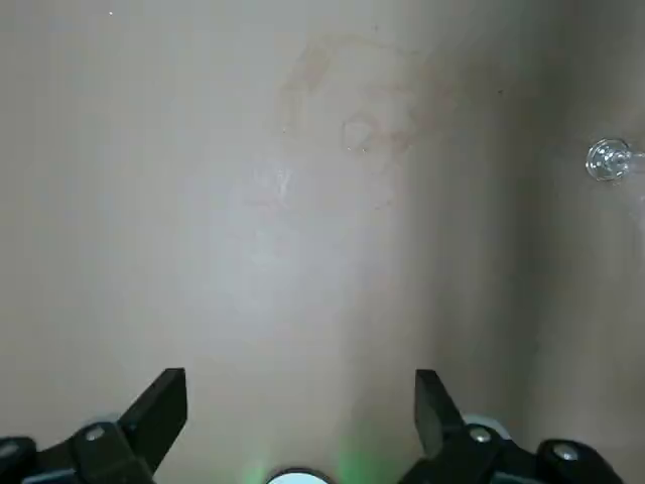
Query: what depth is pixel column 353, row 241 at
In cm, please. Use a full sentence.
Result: From the viewpoint of this photo, pixel column 353, row 241 is 59.5 centimetres away.
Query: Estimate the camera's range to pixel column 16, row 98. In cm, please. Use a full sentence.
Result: The distance between the lens and pixel column 16, row 98 is 57.0 centimetres.
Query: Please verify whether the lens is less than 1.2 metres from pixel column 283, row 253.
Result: yep
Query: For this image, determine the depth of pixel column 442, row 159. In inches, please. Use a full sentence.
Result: The distance from the camera to pixel column 442, row 159 is 21.9 inches.
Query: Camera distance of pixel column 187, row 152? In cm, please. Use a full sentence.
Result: Seen from the camera, pixel column 187, row 152 lies at a depth of 57.6 centimetres.
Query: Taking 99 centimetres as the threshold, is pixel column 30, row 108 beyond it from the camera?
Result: nope
